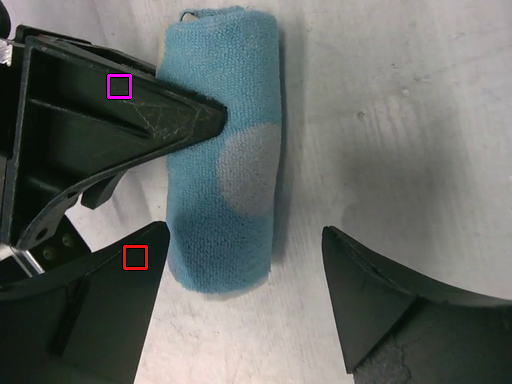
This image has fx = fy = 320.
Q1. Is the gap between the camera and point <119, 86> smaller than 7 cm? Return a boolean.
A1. false

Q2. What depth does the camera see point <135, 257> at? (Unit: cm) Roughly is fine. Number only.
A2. 11

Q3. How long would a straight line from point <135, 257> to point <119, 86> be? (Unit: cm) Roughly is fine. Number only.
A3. 7

